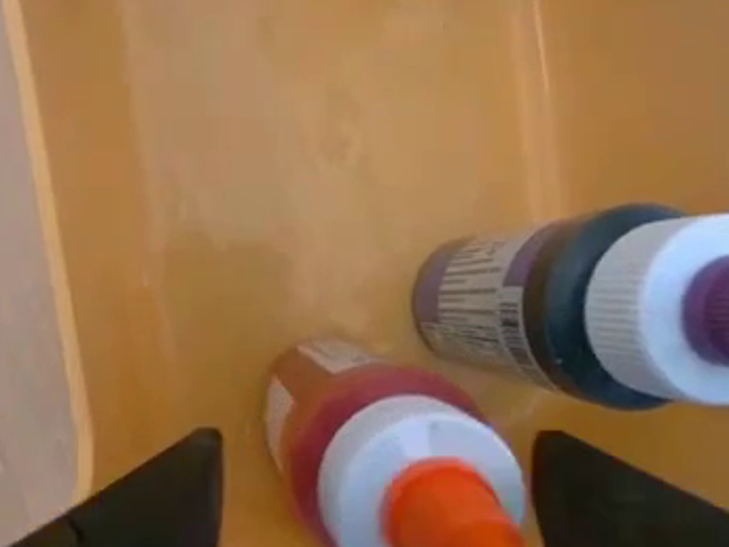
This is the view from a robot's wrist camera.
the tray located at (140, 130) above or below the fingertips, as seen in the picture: above
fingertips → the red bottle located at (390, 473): 2 centimeters
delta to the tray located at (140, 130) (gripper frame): 5 centimeters left; 5 centimeters up; 9 centimeters forward
